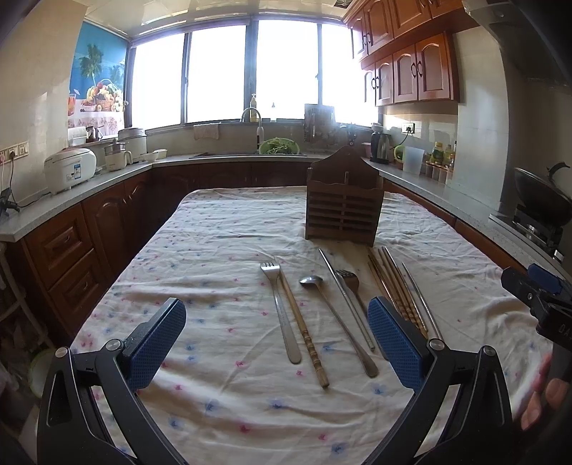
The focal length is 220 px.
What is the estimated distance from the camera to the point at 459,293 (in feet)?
0.856

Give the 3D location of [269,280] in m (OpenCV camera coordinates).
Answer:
(-0.009, 0.066, 0.315)

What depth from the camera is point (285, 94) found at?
1771 millimetres

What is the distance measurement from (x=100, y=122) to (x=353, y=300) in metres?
2.236

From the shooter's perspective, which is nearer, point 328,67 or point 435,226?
point 435,226

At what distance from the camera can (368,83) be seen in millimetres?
1486

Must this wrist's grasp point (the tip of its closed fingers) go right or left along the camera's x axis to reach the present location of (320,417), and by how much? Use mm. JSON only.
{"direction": "right", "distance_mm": 39}

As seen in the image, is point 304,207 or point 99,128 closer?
point 304,207

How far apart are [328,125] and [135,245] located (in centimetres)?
165.5

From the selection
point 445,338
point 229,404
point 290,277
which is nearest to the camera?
point 229,404

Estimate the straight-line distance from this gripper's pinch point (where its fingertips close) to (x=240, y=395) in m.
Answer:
0.115

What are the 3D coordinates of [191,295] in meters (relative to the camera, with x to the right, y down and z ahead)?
(-0.112, 0.081, 0.276)

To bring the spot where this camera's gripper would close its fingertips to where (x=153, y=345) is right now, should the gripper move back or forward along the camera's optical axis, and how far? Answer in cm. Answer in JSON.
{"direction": "back", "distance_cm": 5.9}

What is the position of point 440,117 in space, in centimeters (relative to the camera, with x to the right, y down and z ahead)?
(112.8, -80.0, 102.0)

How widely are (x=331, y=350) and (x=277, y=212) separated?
1.334 feet

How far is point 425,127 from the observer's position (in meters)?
1.213

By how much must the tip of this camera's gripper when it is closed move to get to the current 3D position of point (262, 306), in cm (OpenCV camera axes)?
(-1.6, 5.5, 13.6)

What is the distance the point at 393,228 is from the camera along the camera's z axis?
493 mm

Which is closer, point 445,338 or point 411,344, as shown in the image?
point 411,344

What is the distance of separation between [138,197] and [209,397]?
1.367 meters

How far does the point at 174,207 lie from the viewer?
57.33 inches

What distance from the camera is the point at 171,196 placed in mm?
1417

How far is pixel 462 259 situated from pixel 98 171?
6.252 feet

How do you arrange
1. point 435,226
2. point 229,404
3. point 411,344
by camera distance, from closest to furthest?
point 411,344, point 229,404, point 435,226

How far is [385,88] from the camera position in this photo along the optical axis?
4.128 ft

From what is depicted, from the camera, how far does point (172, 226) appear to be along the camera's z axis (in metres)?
0.478

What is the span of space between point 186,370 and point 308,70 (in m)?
2.311
